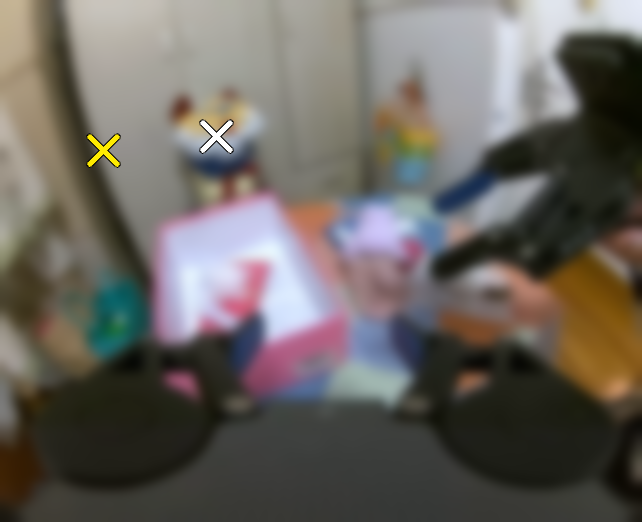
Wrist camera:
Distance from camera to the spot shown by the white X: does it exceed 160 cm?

Nope.

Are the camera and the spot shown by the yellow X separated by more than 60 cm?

Yep.

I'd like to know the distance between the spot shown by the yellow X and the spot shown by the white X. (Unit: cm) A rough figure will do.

45 cm.

